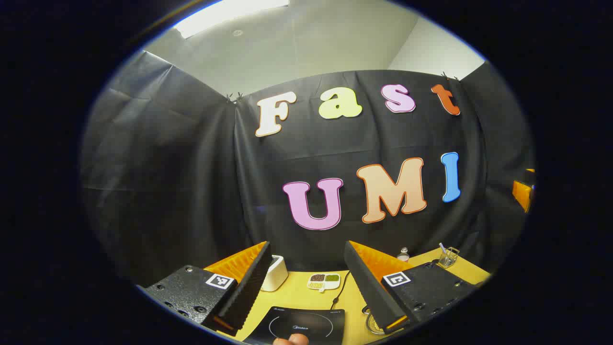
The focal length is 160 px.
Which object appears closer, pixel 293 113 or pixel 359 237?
pixel 359 237

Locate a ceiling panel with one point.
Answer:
[230,17]

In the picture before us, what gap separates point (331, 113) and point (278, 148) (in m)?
0.361

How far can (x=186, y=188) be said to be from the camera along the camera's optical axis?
467 mm

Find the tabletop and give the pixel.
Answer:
[299, 297]

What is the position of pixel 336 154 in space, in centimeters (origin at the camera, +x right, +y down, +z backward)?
(14.5, -11.9, -74.0)

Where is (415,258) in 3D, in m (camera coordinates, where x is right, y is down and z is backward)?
(0.614, 0.527, -0.579)

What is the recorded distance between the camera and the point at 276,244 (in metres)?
0.768

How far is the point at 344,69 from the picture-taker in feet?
2.696

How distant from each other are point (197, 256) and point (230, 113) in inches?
36.17

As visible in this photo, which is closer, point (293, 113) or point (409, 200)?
point (409, 200)

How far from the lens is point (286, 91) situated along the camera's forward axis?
838mm

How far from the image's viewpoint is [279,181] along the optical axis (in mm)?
789

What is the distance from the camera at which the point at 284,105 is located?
82.3cm

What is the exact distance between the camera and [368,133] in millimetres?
714

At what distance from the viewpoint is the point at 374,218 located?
659 millimetres

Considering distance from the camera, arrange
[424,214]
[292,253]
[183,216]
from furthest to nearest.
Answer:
[292,253]
[424,214]
[183,216]

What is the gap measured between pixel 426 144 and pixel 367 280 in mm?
868

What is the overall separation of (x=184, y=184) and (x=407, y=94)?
1282 mm

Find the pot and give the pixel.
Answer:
(373, 323)
